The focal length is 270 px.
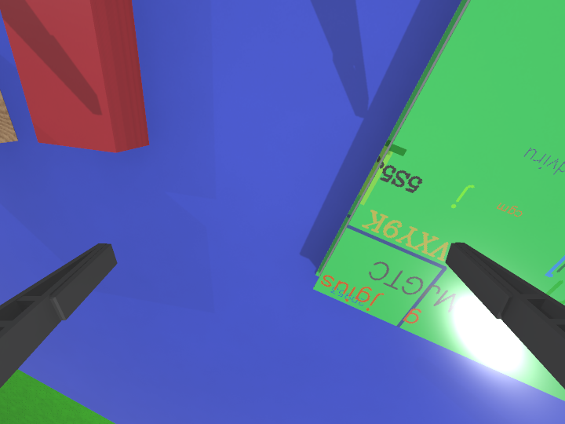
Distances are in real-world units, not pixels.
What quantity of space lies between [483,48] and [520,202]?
0.056 meters

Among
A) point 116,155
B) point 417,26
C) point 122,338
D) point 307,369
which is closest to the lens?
point 417,26

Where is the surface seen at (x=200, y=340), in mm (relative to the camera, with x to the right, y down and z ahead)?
(-57, 89, 185)

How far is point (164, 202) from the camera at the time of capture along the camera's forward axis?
0.484ft

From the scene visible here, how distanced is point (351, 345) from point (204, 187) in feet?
0.406

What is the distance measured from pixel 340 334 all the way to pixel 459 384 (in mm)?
72

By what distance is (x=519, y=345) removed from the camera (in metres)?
0.121

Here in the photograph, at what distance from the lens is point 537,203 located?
0.098 m

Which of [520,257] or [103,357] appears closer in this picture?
[520,257]

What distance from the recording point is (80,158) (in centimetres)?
14.8

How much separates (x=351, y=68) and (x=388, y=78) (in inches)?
0.58

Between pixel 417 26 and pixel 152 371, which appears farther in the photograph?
pixel 152 371

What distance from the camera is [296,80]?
0.363 ft

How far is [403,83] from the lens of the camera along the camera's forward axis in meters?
0.103

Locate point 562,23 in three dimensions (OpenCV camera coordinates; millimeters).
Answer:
(82, -55, 78)

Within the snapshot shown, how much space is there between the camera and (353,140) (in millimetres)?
115

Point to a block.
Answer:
[79,71]

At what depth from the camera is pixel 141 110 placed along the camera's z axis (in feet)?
0.417
